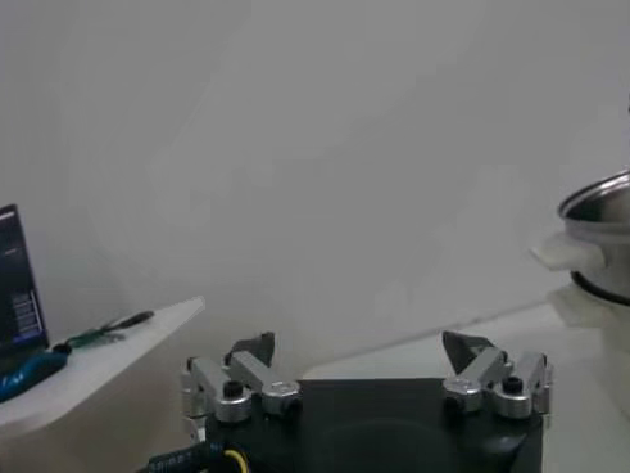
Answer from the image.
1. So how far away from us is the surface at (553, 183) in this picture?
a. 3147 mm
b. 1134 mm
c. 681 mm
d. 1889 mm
c
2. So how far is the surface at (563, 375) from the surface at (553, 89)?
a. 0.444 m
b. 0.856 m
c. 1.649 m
a
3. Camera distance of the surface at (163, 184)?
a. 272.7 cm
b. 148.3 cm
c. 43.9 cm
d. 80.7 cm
d
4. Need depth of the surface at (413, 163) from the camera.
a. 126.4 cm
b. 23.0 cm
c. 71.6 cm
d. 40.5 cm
c
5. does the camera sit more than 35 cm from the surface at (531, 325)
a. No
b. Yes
b
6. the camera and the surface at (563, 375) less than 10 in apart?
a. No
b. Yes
a
